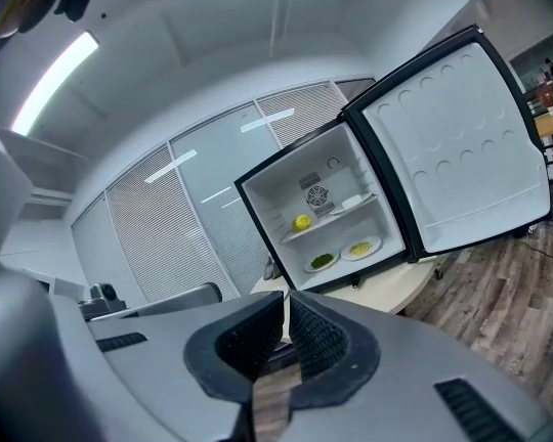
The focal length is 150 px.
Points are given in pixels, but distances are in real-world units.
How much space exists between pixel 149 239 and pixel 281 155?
1.885 m

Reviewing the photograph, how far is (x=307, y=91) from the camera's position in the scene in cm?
162.9

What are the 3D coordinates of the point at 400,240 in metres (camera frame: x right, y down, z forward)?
(0.367, 0.061, 0.378)

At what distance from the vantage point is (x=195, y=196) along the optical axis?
5.090 ft

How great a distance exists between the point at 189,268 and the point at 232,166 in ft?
3.903

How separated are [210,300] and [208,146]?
1.840m

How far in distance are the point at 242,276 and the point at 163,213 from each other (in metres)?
1.125

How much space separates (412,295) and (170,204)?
6.558 feet

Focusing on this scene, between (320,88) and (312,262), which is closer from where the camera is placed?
(312,262)

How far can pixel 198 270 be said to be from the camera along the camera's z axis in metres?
1.531

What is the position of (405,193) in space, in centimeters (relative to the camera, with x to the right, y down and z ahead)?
(31.5, -6.6, 30.7)

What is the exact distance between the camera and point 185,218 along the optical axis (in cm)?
154.3

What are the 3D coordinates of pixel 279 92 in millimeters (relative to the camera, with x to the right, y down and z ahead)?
(12, -1610, 1602)

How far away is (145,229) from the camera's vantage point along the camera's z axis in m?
1.523

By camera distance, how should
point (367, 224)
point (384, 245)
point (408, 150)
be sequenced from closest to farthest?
point (408, 150) → point (384, 245) → point (367, 224)

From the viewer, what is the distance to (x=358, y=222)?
594 mm

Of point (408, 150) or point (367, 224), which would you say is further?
point (367, 224)

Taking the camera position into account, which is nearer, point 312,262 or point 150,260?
point 312,262

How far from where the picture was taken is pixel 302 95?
64.03 inches

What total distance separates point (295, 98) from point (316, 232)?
1.855 metres

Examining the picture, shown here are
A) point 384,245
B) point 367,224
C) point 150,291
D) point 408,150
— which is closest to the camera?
point 408,150

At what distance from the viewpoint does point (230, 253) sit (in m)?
1.544

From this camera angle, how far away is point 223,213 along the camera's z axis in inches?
61.04
